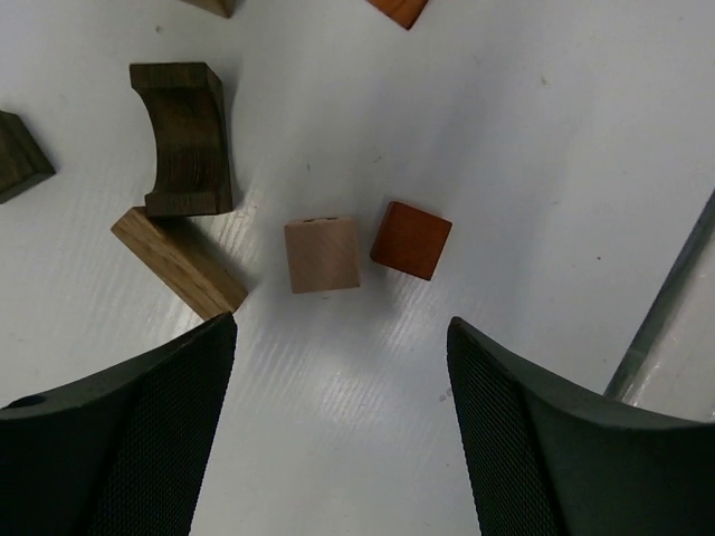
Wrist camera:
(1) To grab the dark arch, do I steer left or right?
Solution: left
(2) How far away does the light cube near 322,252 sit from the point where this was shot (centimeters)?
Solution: 18.6
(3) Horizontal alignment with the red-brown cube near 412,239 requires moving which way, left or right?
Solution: right
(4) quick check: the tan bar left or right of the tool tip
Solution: left
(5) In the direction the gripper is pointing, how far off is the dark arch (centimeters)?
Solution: 8.0
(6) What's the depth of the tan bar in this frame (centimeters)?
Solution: 18.1
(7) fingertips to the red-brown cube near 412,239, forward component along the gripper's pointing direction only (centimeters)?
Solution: 6.0
